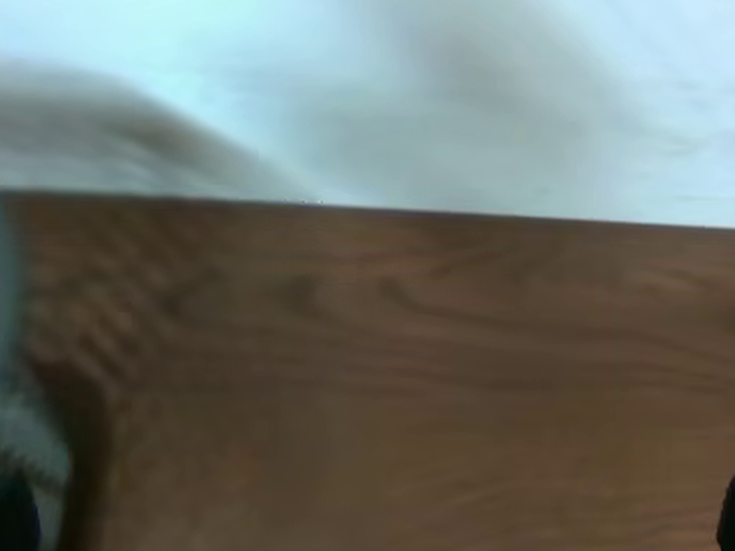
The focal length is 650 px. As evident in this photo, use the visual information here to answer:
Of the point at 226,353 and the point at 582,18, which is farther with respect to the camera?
the point at 226,353

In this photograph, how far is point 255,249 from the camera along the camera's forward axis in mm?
530

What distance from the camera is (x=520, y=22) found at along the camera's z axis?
1.215 feet

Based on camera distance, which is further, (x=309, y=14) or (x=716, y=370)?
(x=716, y=370)

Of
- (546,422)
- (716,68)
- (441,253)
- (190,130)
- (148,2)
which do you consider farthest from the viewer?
(441,253)

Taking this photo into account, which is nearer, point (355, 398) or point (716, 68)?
point (716, 68)

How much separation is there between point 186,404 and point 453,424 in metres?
0.200

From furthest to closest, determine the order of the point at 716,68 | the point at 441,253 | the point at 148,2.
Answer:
the point at 441,253 > the point at 716,68 > the point at 148,2

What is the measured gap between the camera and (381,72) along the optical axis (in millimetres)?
408

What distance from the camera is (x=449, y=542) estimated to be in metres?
0.457

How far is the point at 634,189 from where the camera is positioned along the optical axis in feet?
1.763

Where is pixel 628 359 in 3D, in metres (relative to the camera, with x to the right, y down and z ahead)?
(0.218, 0.070, 0.534)

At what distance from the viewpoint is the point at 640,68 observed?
1.329 ft

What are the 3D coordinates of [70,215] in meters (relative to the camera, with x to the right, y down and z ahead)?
(-0.237, -0.048, 0.521)

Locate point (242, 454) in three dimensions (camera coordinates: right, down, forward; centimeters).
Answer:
(-9.0, 12.9, 46.3)

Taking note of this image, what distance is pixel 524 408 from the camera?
0.504m

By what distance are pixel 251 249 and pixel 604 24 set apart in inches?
12.05

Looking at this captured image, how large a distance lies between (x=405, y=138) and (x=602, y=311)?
23.0 cm

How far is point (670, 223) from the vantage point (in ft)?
1.946

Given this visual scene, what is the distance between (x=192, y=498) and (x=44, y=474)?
0.396 ft

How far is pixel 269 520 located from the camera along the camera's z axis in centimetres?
44.8

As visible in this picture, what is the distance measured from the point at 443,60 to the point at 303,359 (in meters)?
0.240

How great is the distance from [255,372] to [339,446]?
8.4cm
